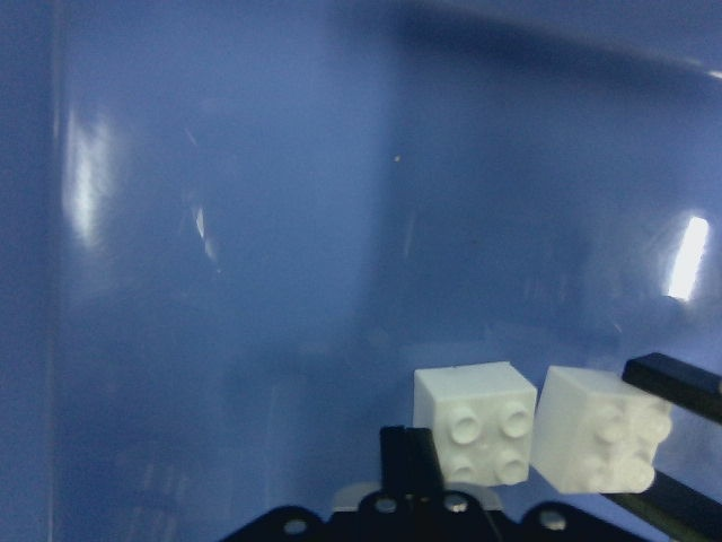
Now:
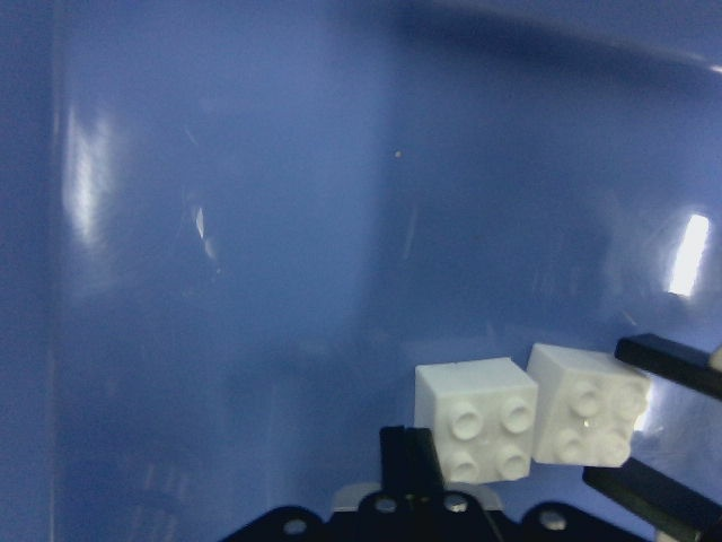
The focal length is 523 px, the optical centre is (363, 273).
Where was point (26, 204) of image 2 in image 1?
[26, 207]
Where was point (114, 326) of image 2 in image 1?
[113, 328]
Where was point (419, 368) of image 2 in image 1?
[417, 372]
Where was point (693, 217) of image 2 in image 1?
[692, 221]
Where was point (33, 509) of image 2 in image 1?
[32, 509]
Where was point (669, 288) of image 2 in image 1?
[668, 292]
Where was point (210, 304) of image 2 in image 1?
[209, 306]
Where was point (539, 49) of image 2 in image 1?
[539, 53]
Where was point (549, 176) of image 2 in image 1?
[548, 180]
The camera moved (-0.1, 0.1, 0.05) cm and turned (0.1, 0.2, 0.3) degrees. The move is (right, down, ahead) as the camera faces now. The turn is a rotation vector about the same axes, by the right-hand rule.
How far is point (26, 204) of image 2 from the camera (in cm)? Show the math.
In image 1: (26, 207)
Lens distortion: small
Corrected for the turn = (26, 207) rotated by (-0.1, -0.2, -0.3) degrees = (23, 210)
Disparity in y = 210 - 204 = 6 px, too small to triangulate
Depth ≈ 12.0 cm
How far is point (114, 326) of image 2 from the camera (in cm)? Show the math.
In image 1: (113, 328)
Lens distortion: small
Corrected for the turn = (113, 328) rotated by (-0.1, -0.2, -0.3) degrees = (111, 330)
Disparity in y = 330 - 326 = 4 px, too small to triangulate
Depth ≈ 14.2 cm
